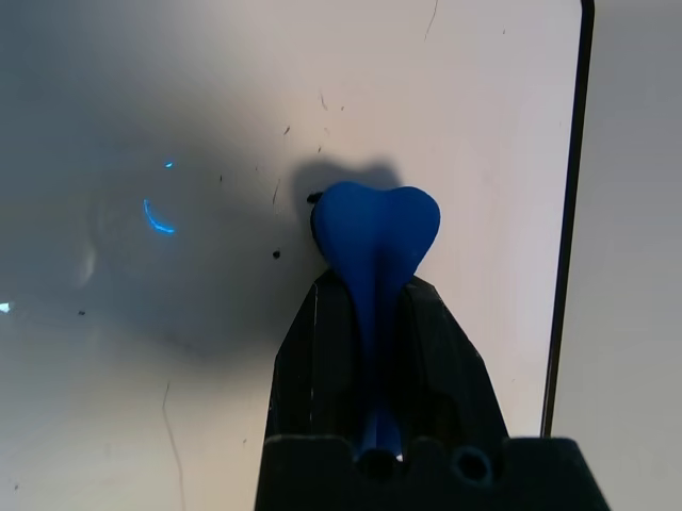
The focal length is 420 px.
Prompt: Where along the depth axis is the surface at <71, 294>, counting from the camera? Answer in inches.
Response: Approximately 4.7 in.

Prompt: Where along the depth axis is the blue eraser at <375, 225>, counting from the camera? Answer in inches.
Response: Approximately 4.5 in.

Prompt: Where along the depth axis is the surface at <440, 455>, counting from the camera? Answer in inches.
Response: Approximately 2.5 in.

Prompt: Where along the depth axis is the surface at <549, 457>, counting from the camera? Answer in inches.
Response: Approximately 2.5 in.

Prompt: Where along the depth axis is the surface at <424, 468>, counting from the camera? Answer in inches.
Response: Approximately 2.4 in.

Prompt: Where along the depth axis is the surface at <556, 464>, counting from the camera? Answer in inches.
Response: Approximately 2.4 in.

